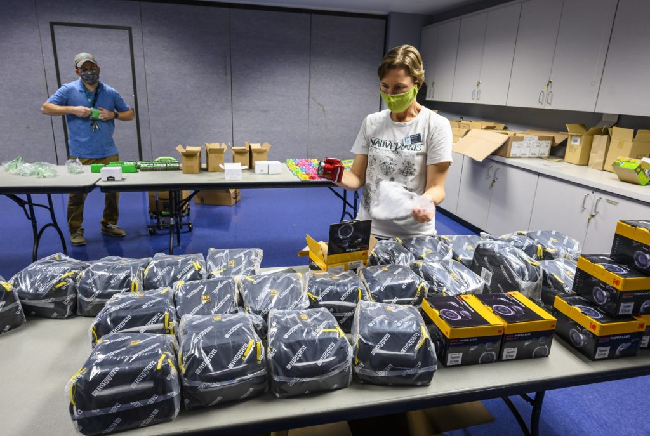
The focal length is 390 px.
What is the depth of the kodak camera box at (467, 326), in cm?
117.1
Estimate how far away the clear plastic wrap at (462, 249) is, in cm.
173.9
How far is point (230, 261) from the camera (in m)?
1.55
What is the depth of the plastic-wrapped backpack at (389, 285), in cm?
135.9
